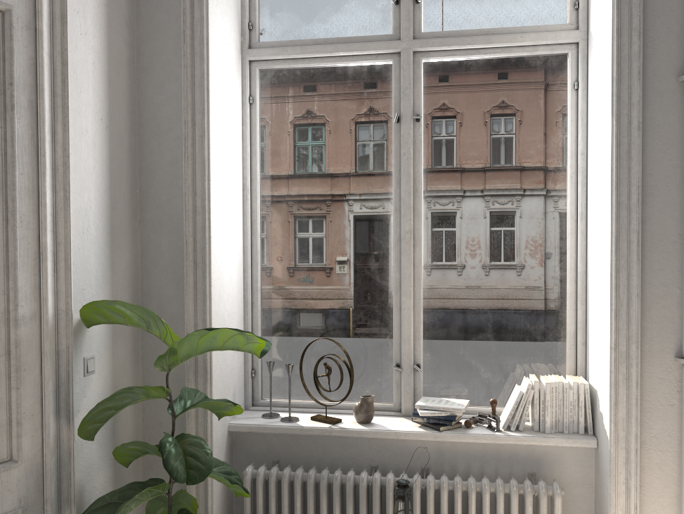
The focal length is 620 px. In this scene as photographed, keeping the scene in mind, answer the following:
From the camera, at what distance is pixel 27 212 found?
2.26 metres

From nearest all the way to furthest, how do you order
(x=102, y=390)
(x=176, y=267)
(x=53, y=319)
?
1. (x=53, y=319)
2. (x=102, y=390)
3. (x=176, y=267)

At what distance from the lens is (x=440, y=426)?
9.83 ft

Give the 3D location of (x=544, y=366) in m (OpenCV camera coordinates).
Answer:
(1.04, 0.56, 3.18)

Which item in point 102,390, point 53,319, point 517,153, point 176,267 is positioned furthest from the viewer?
point 517,153

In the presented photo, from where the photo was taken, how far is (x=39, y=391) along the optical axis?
7.53ft

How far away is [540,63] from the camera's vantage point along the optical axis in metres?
3.16

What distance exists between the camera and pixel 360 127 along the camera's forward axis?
131 inches

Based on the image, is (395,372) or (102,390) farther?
(395,372)

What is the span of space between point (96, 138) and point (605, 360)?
94.3 inches

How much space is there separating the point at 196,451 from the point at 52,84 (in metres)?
1.47

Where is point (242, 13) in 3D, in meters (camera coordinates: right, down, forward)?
(-0.53, -1.31, 3.37)

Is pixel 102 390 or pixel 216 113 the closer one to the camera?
pixel 102 390

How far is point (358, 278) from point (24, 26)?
1.89 m

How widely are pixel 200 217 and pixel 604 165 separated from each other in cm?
185

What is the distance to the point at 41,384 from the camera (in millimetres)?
2301

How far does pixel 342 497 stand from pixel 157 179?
5.82 feet

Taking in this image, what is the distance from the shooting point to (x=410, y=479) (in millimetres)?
2935

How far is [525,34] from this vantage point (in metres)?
3.13

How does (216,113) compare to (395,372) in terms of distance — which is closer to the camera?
(216,113)

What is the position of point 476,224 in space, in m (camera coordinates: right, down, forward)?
(0.70, -0.17, 3.23)

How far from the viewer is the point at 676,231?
2.59 metres

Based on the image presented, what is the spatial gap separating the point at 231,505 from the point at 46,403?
4.17ft
